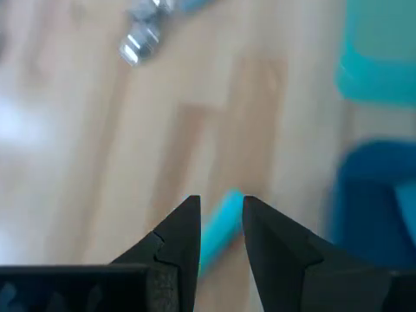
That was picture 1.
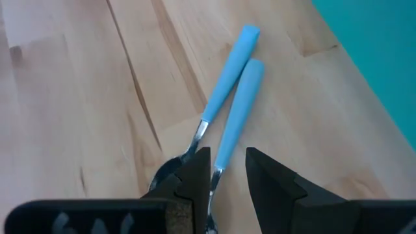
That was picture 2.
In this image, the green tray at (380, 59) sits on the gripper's right.
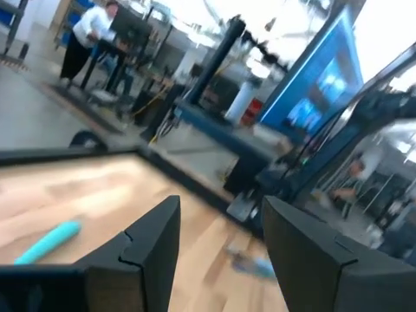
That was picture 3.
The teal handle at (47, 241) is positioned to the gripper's left.
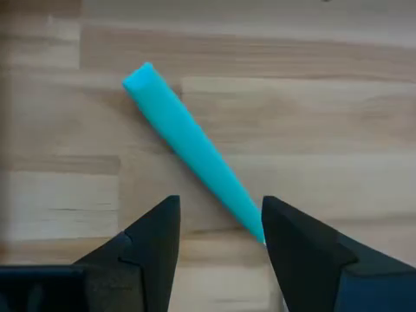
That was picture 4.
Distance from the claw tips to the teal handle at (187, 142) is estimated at 48 mm.
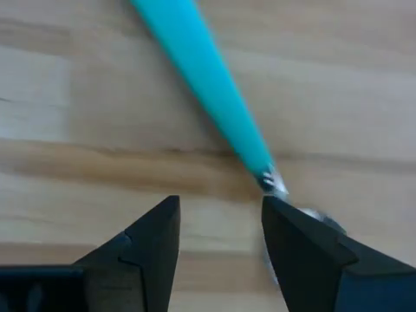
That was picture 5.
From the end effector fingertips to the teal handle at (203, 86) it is 47 mm.
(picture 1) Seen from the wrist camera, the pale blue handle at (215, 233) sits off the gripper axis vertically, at 64 mm down.
